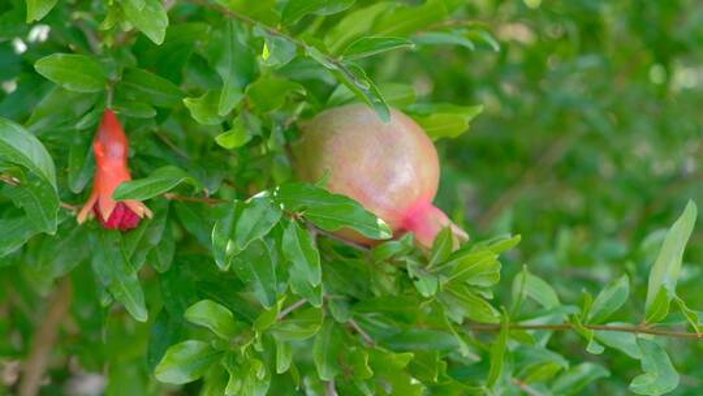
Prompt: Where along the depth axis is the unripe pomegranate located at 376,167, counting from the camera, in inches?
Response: It's about 26.5 in away.

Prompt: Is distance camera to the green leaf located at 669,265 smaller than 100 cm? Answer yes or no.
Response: Yes

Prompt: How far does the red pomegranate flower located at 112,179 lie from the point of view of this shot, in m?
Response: Somewhere near 0.664 m.

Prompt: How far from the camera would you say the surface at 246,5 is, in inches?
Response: Looks like 27.0 in.

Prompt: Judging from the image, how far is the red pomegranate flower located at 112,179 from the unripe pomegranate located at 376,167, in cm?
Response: roughly 10.8 cm

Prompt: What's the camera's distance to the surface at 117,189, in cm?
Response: About 64.1 cm from the camera.

